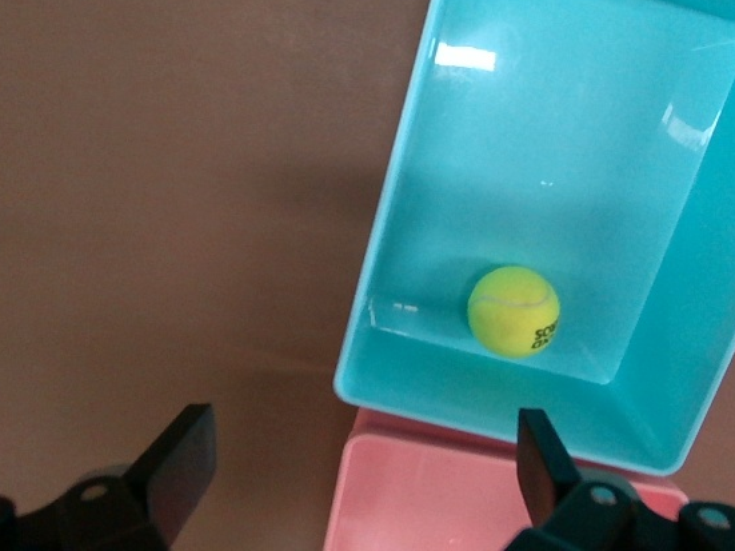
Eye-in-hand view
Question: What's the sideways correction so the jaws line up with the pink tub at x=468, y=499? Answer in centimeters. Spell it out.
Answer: Seven centimetres right

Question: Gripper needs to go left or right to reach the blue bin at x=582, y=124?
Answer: Right

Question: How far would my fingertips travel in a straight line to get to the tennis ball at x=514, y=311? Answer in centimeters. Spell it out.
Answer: Twenty-two centimetres

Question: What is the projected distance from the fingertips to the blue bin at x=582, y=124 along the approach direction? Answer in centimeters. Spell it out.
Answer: Twenty-four centimetres

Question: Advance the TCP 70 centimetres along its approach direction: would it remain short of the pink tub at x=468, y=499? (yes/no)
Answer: No

